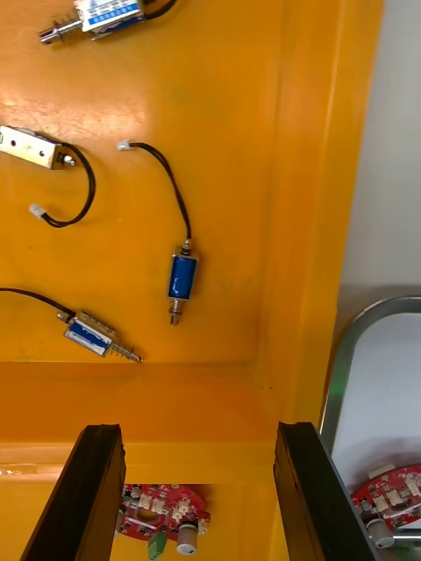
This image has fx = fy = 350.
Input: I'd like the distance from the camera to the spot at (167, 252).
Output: 0.213m
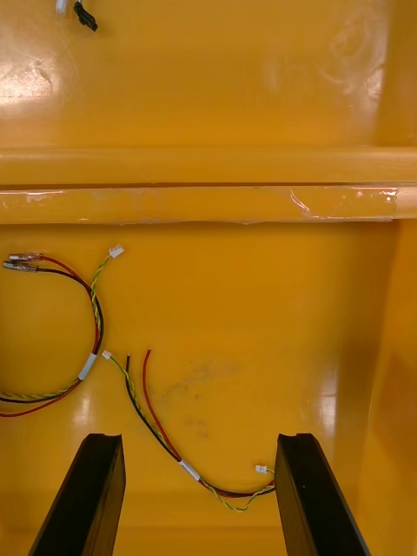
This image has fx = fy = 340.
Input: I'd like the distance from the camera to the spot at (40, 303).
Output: 0.234m
